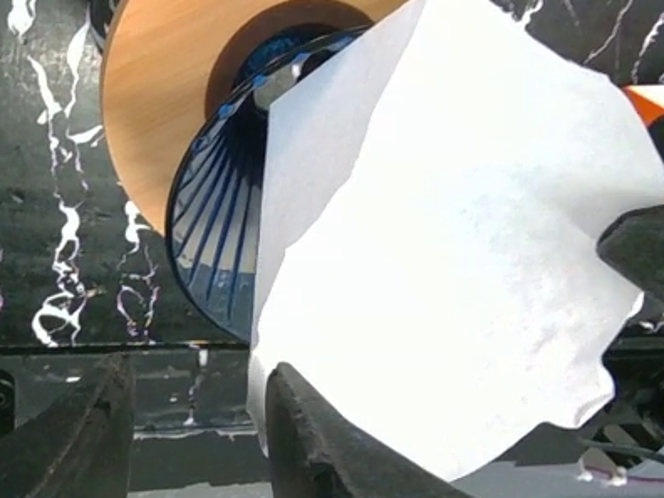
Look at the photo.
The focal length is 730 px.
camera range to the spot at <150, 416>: 45.2 cm
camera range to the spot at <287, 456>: 10.4 cm
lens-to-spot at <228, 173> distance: 20.8 cm
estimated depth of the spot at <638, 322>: 57.9 cm
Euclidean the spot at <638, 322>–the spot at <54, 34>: 46.3 cm
